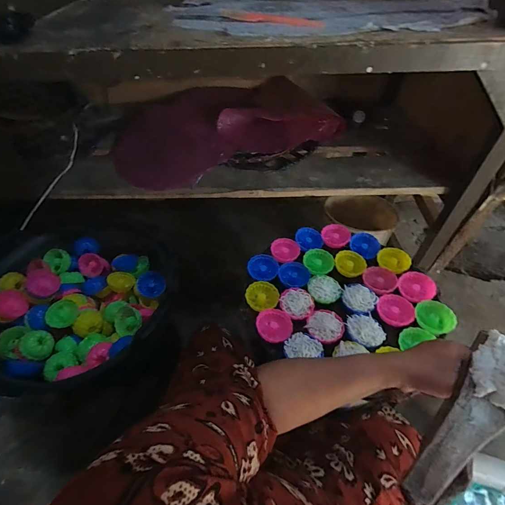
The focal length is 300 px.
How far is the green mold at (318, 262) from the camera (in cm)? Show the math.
Edge pixels: (302, 262), (334, 262)
True size ≈ 6.7 cm
Size in the image = 334 - 302 = 32 px
Distance from the camera = focal length * true size / size in the image = 300 * 6.7 / 32 = 62.8 cm
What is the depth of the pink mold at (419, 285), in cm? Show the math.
Edge pixels: (397, 287), (437, 287)
True size ≈ 7.6 cm
Size in the image = 437 - 397 = 40 px
Distance from the camera = focal length * true size / size in the image = 300 * 7.6 / 40 = 57.0 cm
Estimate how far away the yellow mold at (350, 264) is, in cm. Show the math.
Edge pixels: (334, 264), (367, 264)
True size ≈ 6.7 cm
Size in the image = 367 - 334 = 33 px
Distance from the camera = focal length * true size / size in the image = 300 * 6.7 / 33 = 60.9 cm
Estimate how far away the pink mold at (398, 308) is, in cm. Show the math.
Edge pixels: (376, 310), (414, 310)
True size ≈ 6.9 cm
Size in the image = 414 - 376 = 38 px
Distance from the camera = focal length * true size / size in the image = 300 * 6.9 / 38 = 54.5 cm
